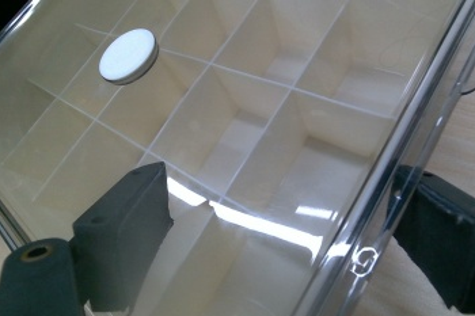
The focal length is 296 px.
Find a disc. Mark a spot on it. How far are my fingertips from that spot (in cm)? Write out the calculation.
Where the fingertips would meet: pixel (275, 179), depth ≈ 11.2 cm
Disc: pixel (128, 54), depth ≈ 15.3 cm
Ahead = object depth - fingertip depth = 15.3 - 11.2 = 4.1 cm
Right of the fingertips ≈ -7.3 cm
Down from the fingertips ≈ -6.3 cm
Total distance = sqrt(ahead^2 + right^2 + down^2) = sqrt(4.1^2 + (-7.3)^2 + (-6.3)^2) = 10.5 cm
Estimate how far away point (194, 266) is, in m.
0.136
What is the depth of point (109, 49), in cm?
16.2
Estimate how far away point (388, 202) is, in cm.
8.0
